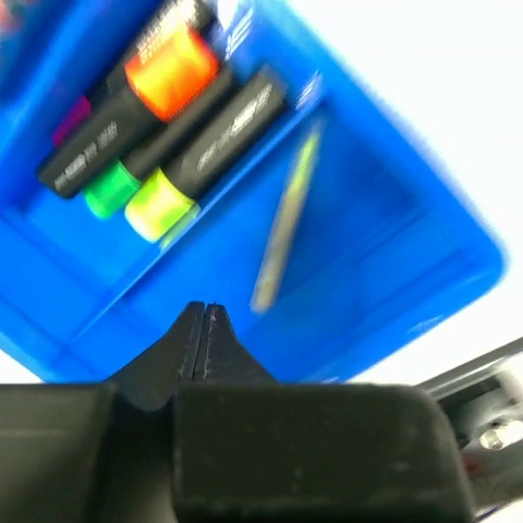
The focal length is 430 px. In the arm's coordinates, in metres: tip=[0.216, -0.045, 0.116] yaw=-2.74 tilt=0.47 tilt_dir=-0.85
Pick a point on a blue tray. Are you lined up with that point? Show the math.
Blue tray: at (61, 286)
Spot straight below the gripper: (243, 217)
Gap right in the image ~ -0.103 m
Gap up in the image ~ -0.039 m
Image right, in the arm's axes = (cos(yaw), sin(yaw)) = (cos(-2.74), sin(-2.74)) = (-0.920, -0.391)
Image up, in the arm's axes = (-sin(yaw), cos(yaw)) = (0.391, -0.920)
Move = gap right * image right + gap up * image up = -0.103 * (-0.920, -0.391) + (-0.039) * (0.391, -0.920) = (0.080, 0.076) m
New position = tip + move = (0.216, -0.045) + (0.080, 0.076) = (0.296, 0.031) m
Length of the move = sqrt(0.080**2 + 0.076**2) = 0.110 m
Lined up (within 0.02 m)? 0.110 >= 0.02, so no
